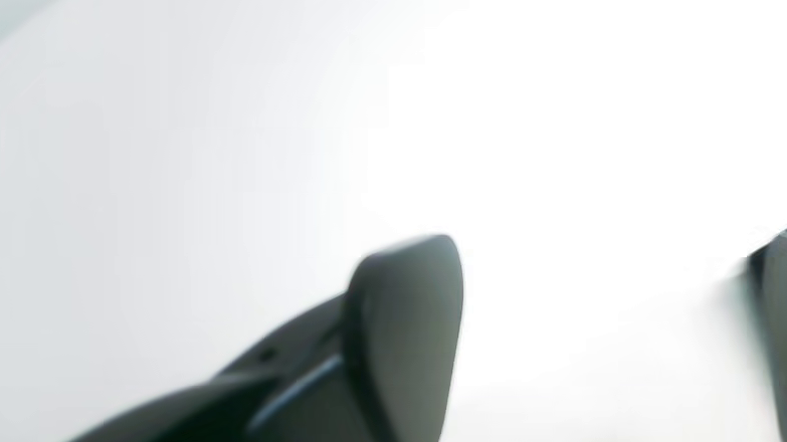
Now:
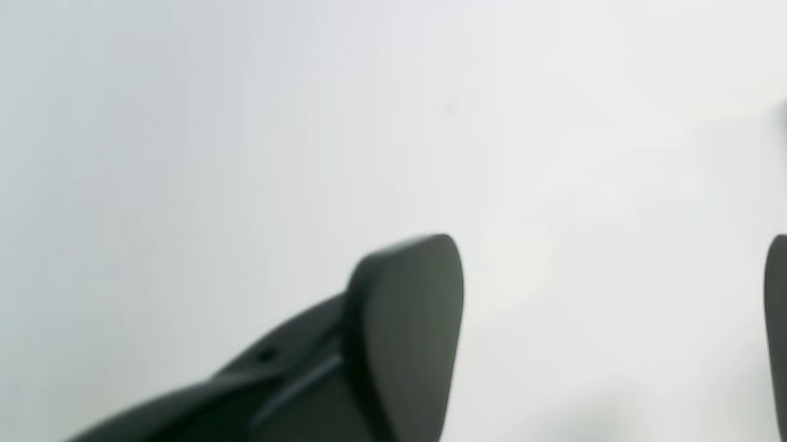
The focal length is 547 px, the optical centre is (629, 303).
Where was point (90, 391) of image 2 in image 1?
out of view
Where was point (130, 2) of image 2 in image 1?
[102, 184]
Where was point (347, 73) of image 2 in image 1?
[304, 247]
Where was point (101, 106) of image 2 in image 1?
[74, 287]
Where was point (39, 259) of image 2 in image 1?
[13, 441]
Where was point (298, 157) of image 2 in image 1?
[259, 330]
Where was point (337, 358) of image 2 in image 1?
on the gripper
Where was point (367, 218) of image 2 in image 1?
hidden
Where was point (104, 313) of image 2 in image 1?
out of view
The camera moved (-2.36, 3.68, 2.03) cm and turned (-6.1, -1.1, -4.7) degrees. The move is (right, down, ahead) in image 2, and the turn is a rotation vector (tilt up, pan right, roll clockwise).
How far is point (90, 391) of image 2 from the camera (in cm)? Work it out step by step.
Same point in image 1: out of view, so can't triangulate
Estimated depth ~ 23.4 cm
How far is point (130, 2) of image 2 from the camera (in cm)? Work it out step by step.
Same point in image 1: (102, 184)
Lens distortion: too large to triangulate
Estimated depth ~ 29.6 cm
